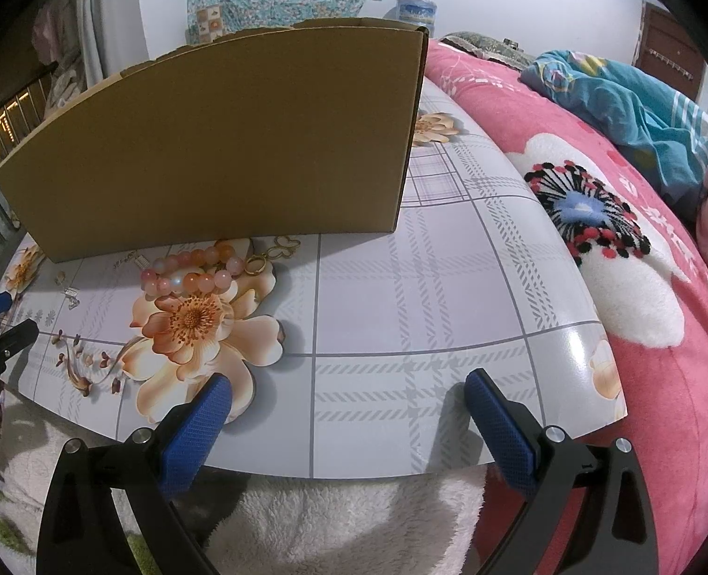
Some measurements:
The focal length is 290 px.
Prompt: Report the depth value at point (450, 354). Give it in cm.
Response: Approximately 11.8 centimeters.

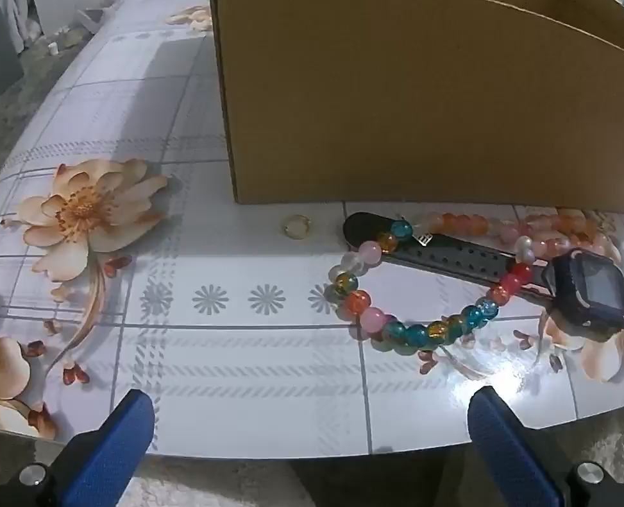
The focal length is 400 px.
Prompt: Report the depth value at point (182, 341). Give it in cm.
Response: Approximately 14.9 centimeters.

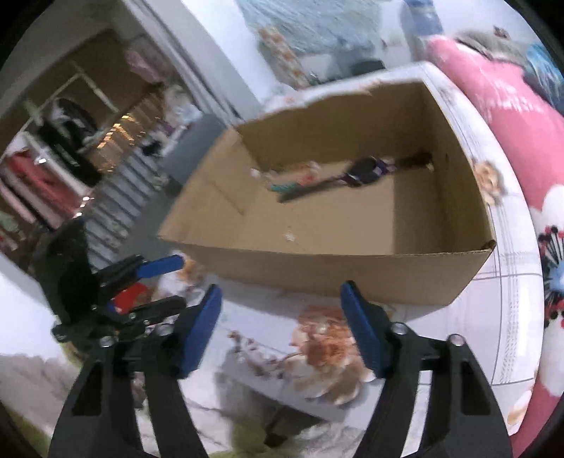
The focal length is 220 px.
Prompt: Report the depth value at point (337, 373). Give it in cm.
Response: Approximately 16.4 centimeters.

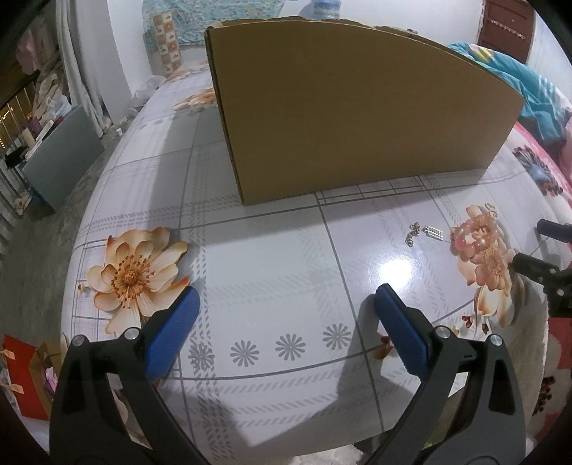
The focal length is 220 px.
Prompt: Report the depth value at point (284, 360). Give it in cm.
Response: Approximately 9.7 centimeters.

